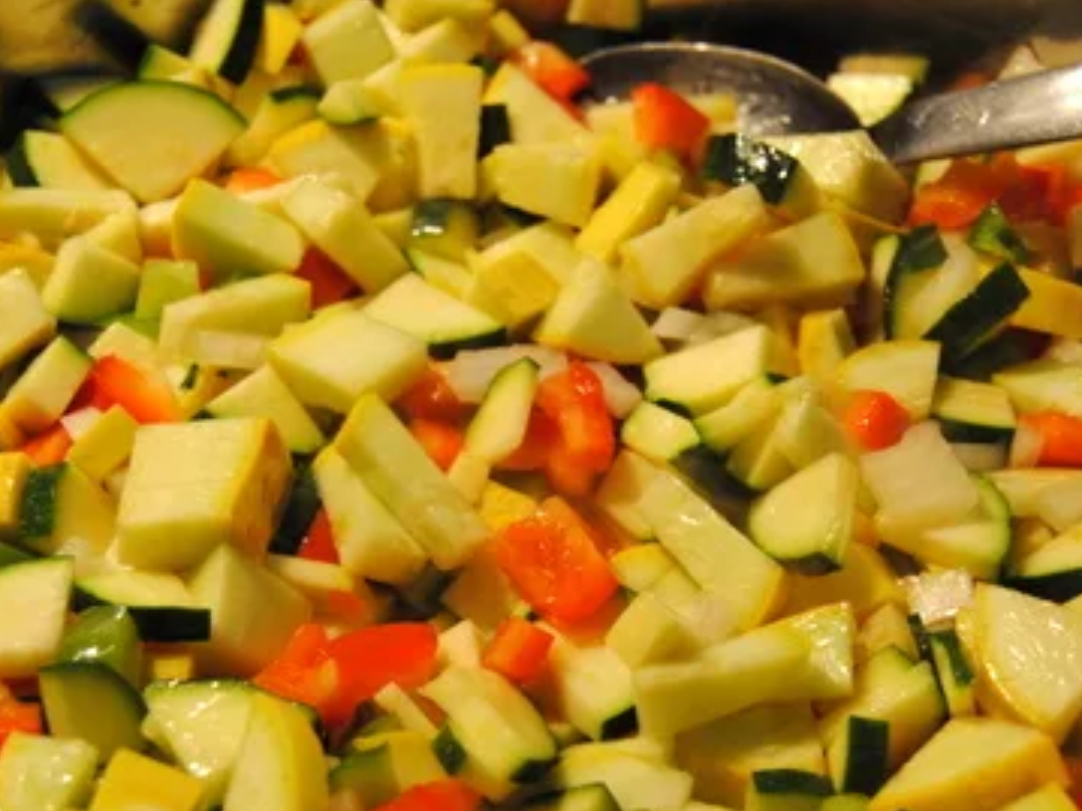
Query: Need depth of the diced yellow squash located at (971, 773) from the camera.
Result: Roughly 385 mm.
